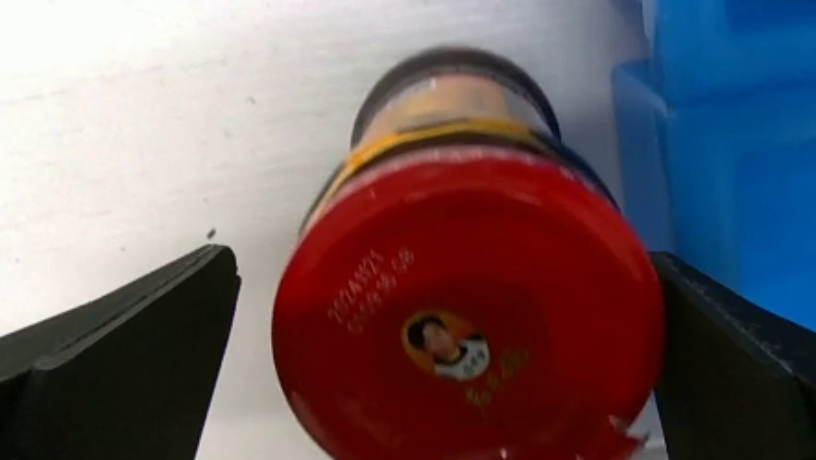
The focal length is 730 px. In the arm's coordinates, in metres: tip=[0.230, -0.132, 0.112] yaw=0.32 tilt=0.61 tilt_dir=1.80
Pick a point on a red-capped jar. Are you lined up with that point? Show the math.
Red-capped jar: pixel (466, 320)
Spot straight below the gripper: (432, 265)
Gap right in the picture ≈ 0.005 m
Gap up in the picture ≈ 0.003 m
Picture right, in the arm's axes = (cos(yaw), sin(yaw)) = (cos(0.32), sin(0.32)) = (0.949, 0.315)
Picture up, in the arm's axes = (-sin(yaw), cos(yaw)) = (-0.315, 0.949)
Move = gap right × picture right + gap up × picture up = 0.005 × (0.949, 0.315) + 0.003 × (-0.315, 0.949) = (0.004, 0.004) m
New position = tip + move = (0.230, -0.132) + (0.004, 0.004) = (0.234, -0.128) m
Length of the move = √(0.004² + 0.004²) = 0.006 m
Lined up (within 0.02 m)? 0.006 < 0.02, so yes
